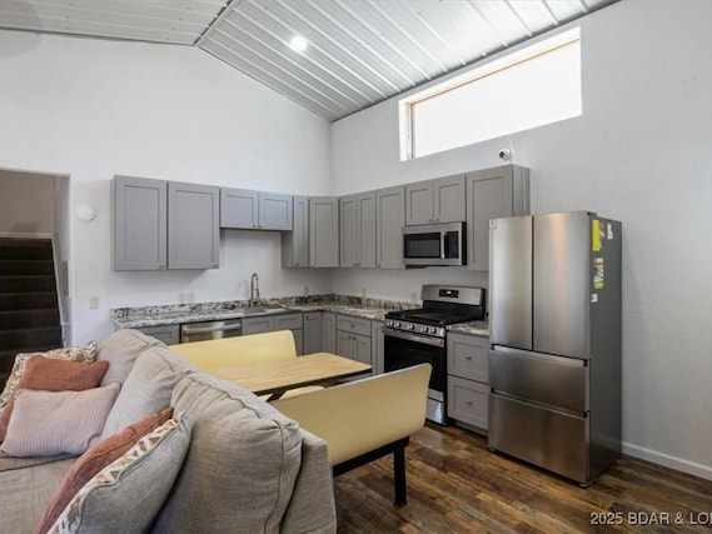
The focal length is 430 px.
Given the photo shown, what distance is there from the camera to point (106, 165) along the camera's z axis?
429cm

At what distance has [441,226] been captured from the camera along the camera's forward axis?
13.2ft

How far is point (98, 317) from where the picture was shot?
4.25 metres

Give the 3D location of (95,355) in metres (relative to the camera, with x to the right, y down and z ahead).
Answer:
(-1.57, 0.54, 2.62)

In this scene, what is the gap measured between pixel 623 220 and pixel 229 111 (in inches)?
166

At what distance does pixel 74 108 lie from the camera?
13.5 feet

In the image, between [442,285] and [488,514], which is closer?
[488,514]

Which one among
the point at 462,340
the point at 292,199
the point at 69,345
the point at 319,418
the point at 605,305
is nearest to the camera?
the point at 319,418

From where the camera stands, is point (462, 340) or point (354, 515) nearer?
point (354, 515)

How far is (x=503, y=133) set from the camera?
3.92m

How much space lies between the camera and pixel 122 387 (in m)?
2.23

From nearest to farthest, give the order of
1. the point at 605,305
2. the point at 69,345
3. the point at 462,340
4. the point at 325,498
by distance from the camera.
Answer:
the point at 325,498, the point at 605,305, the point at 462,340, the point at 69,345

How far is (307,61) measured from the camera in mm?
4565

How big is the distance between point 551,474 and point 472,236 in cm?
195

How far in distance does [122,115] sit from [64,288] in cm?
213

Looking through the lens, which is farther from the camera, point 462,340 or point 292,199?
point 292,199

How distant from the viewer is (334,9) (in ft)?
12.0

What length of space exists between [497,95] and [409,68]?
96 cm

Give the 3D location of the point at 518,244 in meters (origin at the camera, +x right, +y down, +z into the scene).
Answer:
(1.18, -0.16, 3.06)

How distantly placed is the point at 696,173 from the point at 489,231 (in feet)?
4.52

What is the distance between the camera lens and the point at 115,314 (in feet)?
14.2

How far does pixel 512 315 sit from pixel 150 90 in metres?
4.21

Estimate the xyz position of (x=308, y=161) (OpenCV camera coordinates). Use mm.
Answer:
(-627, -1397, 5679)
